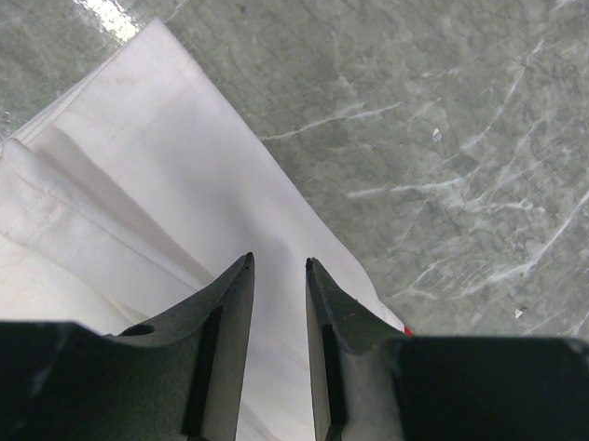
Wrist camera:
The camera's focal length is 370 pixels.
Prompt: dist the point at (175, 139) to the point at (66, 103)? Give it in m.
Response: About 0.044 metres.

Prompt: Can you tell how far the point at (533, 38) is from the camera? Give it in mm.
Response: It's roughly 222 millimetres from the lens.

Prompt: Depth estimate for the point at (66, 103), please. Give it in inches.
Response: The depth is 5.7 inches.

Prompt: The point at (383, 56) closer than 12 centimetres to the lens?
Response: no

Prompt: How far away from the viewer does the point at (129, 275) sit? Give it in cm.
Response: Roughly 18.3 centimetres.

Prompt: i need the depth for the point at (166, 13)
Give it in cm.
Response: Estimated at 15.0 centimetres.

